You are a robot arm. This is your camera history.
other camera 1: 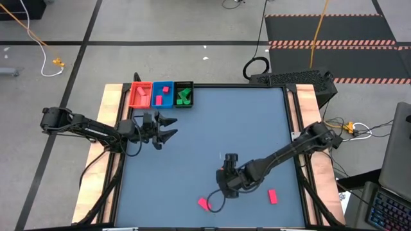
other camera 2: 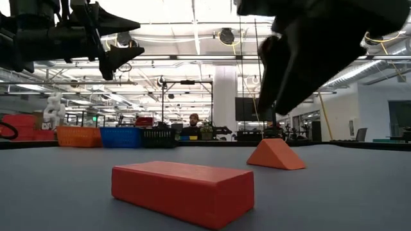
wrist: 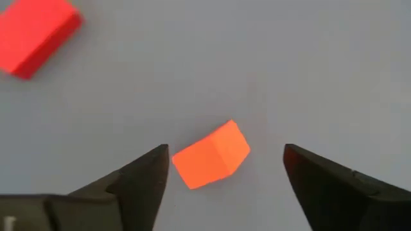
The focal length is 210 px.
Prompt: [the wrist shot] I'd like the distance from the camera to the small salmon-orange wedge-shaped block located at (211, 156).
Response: The image puts the small salmon-orange wedge-shaped block located at (211, 156) at a depth of 0.139 metres.

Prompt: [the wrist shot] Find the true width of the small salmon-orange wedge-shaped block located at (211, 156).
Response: The small salmon-orange wedge-shaped block located at (211, 156) is approximately 0.030 metres in width.

